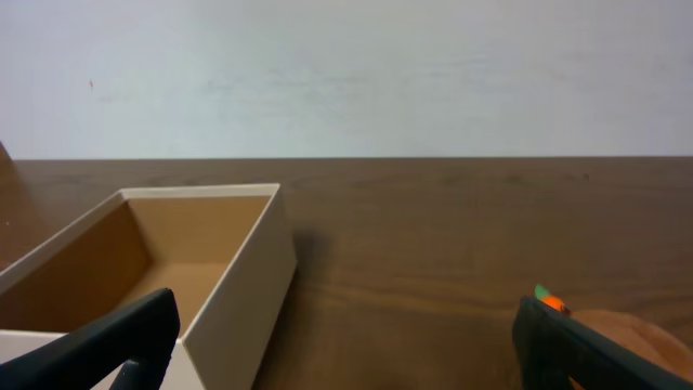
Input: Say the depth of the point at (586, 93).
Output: ~50.1 centimetres.
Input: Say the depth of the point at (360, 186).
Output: ~53.9 centimetres.
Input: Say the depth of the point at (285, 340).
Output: ~30.5 centimetres.
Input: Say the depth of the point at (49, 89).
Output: ~71.4 centimetres.
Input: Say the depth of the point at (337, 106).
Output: ~58.6 centimetres.
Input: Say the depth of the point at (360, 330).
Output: ~30.5 centimetres.
